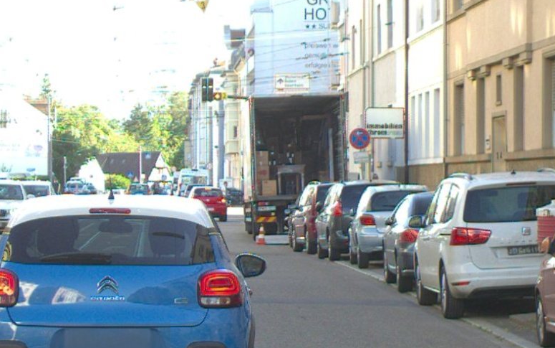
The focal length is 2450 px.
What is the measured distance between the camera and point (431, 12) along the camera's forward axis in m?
70.5

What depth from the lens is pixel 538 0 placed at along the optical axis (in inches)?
1955

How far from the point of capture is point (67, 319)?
13465 mm

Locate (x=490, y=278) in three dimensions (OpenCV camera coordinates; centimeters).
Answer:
(251, 122, 2907)

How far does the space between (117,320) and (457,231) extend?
17.3 m

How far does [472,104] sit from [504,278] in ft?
107

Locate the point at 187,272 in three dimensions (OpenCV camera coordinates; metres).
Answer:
(-0.50, 0.55, 13.70)

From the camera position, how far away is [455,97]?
64.8 meters

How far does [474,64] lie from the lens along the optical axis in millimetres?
60867

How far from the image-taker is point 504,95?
56.2 metres

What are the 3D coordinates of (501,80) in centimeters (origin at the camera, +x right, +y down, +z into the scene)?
(511, -213, 5622)

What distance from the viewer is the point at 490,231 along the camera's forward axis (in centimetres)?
2917

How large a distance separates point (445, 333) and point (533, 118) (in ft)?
80.4

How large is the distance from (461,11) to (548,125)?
17.0 metres

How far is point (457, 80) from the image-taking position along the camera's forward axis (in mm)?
63987

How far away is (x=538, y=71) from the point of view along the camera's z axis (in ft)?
166
